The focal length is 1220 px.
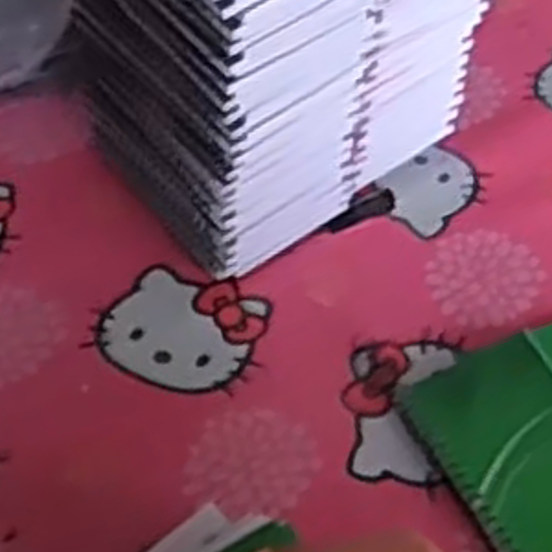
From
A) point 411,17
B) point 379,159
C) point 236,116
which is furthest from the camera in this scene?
point 379,159

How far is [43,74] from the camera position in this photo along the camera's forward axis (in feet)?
2.451

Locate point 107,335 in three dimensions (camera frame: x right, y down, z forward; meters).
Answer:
(-0.091, 0.032, 0.677)

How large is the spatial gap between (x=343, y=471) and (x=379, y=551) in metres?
0.214

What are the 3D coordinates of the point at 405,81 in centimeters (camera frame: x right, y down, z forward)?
(7.3, -10.9, 67.8)

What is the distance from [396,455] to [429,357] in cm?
6.4

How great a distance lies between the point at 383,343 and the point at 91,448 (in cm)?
16.4

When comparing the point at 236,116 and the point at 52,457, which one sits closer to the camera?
the point at 236,116

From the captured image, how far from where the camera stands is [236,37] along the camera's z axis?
52.1 cm

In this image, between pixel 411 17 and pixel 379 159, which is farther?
pixel 379 159

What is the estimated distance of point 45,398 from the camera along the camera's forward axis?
0.654 meters

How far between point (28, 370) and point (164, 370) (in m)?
0.072

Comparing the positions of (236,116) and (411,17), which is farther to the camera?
(411,17)

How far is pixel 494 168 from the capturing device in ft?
2.465

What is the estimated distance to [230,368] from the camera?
0.667 metres

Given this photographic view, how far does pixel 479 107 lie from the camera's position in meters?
0.775

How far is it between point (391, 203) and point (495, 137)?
0.288ft

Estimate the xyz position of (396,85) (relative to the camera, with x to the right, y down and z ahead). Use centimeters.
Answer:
(6.7, -10.6, 67.4)

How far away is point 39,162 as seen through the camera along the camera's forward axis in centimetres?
74.2

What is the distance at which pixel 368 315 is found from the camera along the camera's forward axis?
686 mm

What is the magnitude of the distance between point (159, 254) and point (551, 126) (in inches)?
10.39

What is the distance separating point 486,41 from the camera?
32.17 inches

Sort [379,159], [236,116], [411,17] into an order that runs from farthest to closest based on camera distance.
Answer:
[379,159], [411,17], [236,116]
